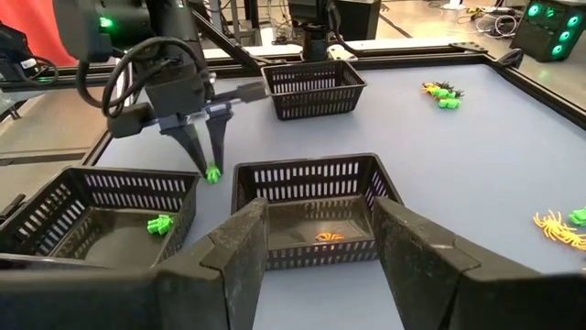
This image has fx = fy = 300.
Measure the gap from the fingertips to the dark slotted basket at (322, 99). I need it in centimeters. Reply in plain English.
Distance from the fingertips to the dark slotted basket at (322, 99): 37.6 cm.
